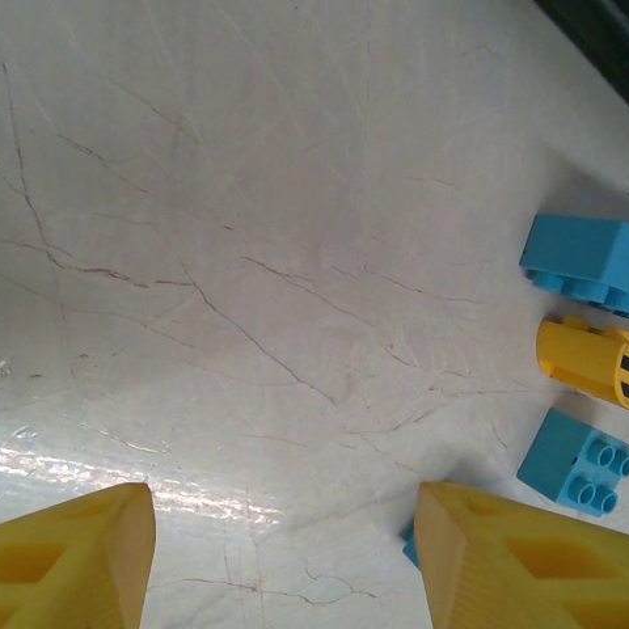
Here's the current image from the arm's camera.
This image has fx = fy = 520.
**Sharing only one half of the picture, right or left, which half would mostly leave out the striped yellow lego at pixel (621, 371)?
[A] left [B] right**
[A]

**Would the small blue lego at pixel (575, 459) mostly fit inside a crop of the image's left half?
[A] no [B] yes**
[A]

